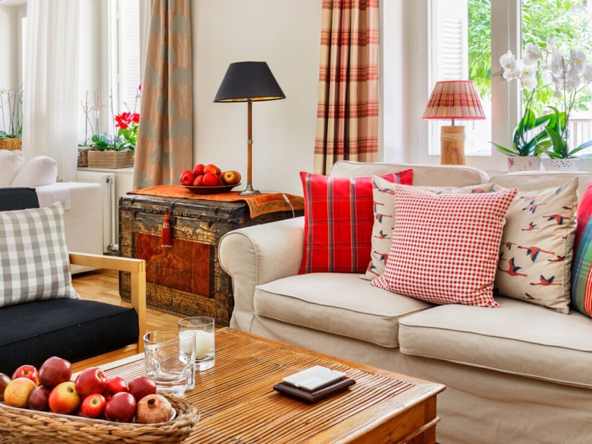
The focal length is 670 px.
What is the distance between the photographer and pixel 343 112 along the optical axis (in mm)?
3718

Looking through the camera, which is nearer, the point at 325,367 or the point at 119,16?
the point at 325,367

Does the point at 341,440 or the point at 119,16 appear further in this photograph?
the point at 119,16

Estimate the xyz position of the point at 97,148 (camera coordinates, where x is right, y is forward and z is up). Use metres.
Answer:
(-1.63, 5.58, 0.60)

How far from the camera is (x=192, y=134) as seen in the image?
4753mm

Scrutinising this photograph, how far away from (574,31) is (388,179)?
1.21 meters

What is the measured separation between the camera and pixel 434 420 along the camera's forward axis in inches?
65.9

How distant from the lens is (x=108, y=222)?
17.4 feet

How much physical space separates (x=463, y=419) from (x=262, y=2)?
3.02 m

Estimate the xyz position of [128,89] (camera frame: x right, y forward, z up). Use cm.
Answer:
(-141, 572, 112)

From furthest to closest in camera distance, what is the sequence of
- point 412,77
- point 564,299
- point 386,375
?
point 412,77 → point 564,299 → point 386,375

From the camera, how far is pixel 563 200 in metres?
2.23

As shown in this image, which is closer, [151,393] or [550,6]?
[151,393]

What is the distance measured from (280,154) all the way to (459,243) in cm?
212

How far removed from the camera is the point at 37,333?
7.28 ft

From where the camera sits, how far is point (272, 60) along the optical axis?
4.24m

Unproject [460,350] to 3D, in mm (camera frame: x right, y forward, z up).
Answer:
(508, 2057, -398)

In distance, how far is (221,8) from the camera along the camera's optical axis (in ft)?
14.8

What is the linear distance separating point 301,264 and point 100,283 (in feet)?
7.54

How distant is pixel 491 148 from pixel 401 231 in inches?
51.0

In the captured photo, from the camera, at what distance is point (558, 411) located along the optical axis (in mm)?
1938

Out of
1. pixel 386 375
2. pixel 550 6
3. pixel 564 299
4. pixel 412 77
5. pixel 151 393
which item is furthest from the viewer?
pixel 412 77

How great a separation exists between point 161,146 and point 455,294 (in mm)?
2908
